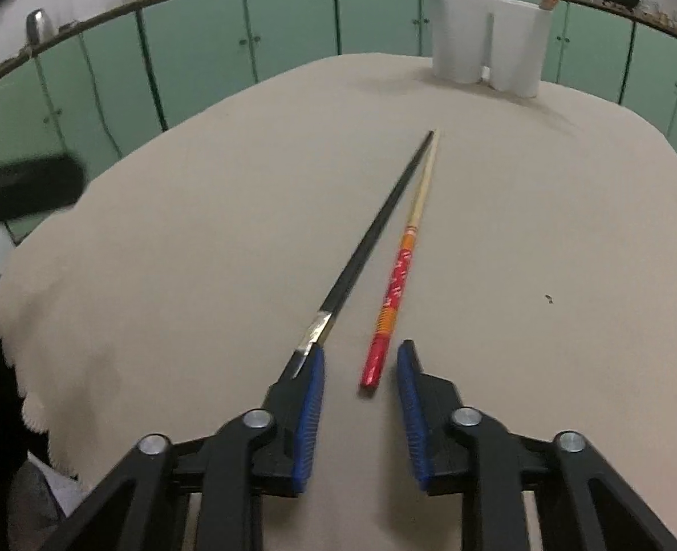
For this image, is the beige tablecloth at pixel 531,245 less than 20 cm away from the camera? Answer yes or no.
=> yes
the depth at the spot at pixel 547,71 in cm? Round it.
=> approx. 174 cm
Taking 20 cm as the threshold, is the white double holder at pixel 488,44 beyond it from the camera? Answer yes or no.
=> yes
How far is the spot at pixel 167,75 from where the picture was taken in cm? Round it.
=> approx. 113 cm
How much distance separates the camera from the spot at pixel 484,310 in cm? Round it.
=> approx. 14 cm
Tell me how far into the scene the spot at pixel 256,326 sits, measured from the camera. Report lengths in cm. Round it.
=> approx. 15 cm
Can you tell how far the spot at pixel 255,89 is from the camera in cm? Round it.
=> approx. 42 cm
